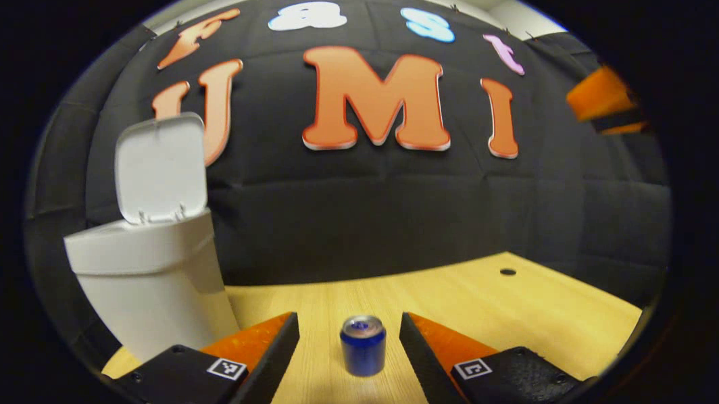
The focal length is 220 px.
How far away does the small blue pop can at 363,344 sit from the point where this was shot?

22.2 cm

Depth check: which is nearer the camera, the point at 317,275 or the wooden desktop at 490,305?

The wooden desktop at 490,305

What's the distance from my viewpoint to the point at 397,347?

30.4 cm

